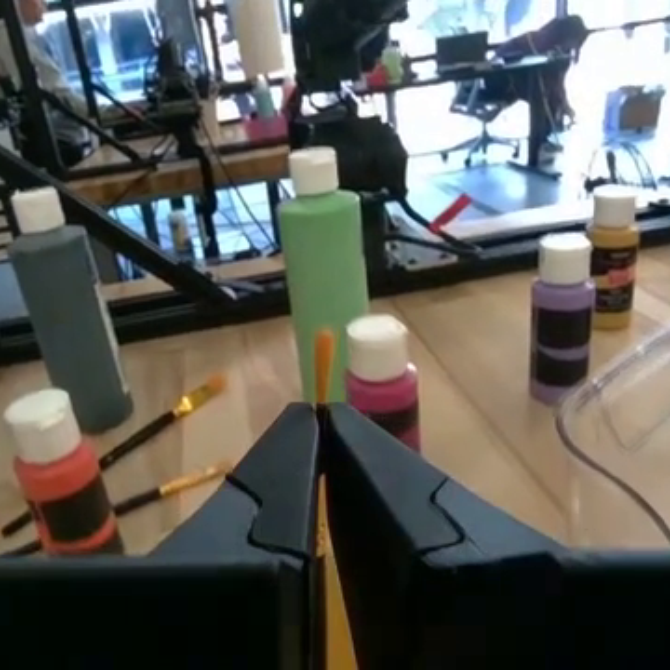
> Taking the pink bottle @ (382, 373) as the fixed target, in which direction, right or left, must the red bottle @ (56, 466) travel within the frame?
right
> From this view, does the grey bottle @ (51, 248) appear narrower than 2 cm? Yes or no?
No.
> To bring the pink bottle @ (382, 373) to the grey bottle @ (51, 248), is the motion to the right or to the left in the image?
left
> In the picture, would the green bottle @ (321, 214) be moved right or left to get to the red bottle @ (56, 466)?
left
